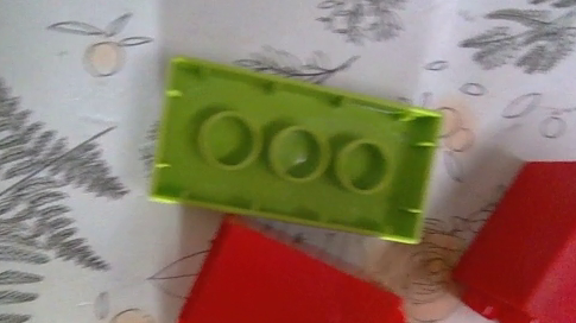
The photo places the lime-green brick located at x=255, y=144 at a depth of 104 mm.
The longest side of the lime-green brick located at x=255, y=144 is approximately 63 mm.
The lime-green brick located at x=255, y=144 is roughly 31 mm across.
